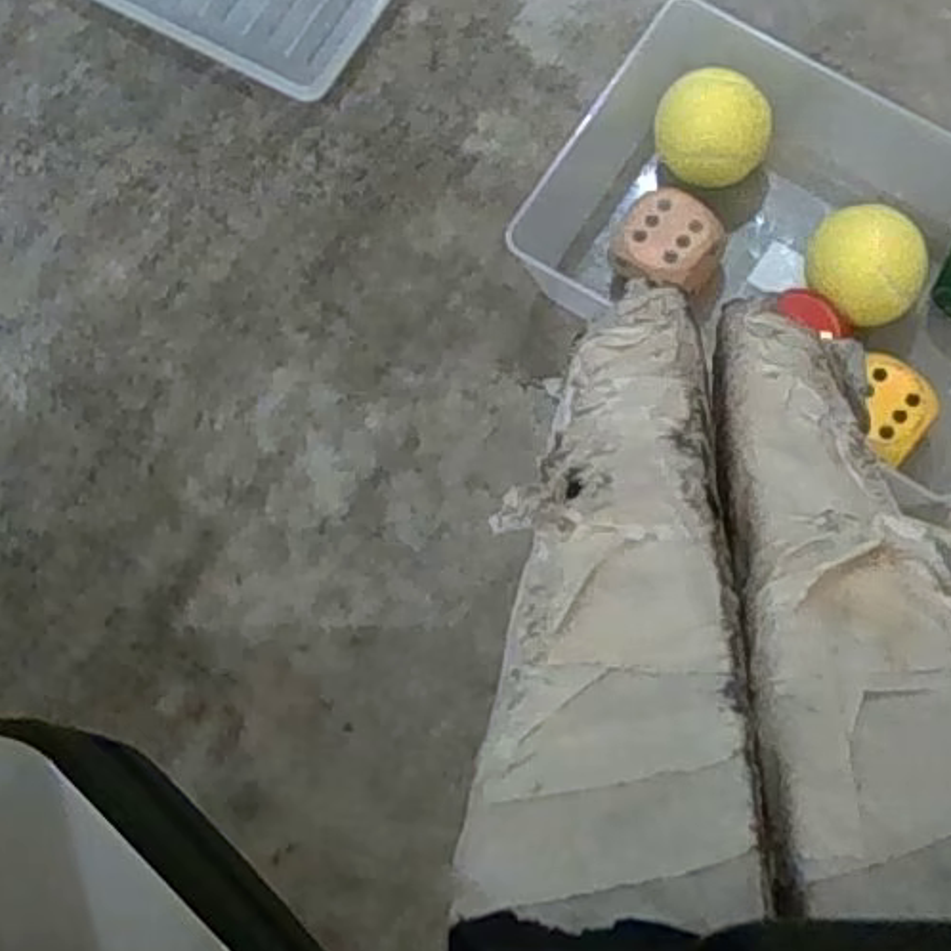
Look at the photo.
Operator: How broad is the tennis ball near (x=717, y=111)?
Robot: approx. 6.1 cm
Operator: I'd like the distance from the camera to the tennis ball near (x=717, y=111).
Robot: approx. 65.1 cm
